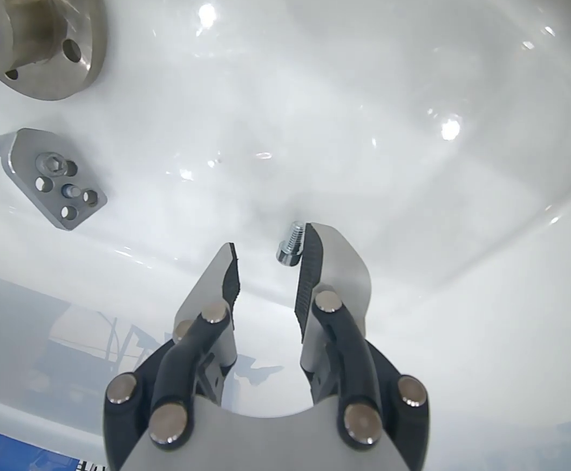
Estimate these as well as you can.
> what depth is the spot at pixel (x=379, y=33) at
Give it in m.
0.076 metres
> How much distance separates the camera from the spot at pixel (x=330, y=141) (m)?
0.103 metres
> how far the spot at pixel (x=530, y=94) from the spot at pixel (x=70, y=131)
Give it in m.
0.186 metres
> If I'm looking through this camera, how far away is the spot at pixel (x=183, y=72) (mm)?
90 millimetres
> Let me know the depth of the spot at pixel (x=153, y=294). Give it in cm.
19.9 centimetres
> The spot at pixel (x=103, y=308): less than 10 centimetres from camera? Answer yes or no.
no
